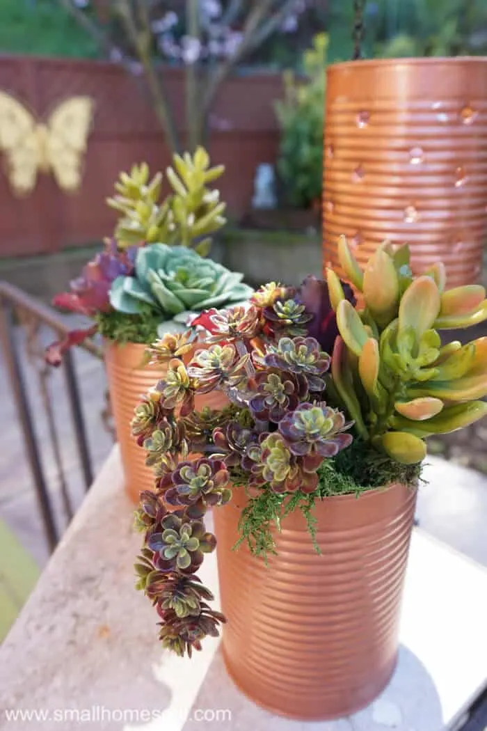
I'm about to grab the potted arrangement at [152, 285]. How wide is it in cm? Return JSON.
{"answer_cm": 11.5}
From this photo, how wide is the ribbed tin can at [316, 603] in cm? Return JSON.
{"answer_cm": 10.6}
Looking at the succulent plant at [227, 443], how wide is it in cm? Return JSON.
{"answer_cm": 8.9}
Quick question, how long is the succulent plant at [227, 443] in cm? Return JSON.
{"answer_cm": 17.8}
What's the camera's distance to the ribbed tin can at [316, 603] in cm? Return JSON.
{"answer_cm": 45.2}
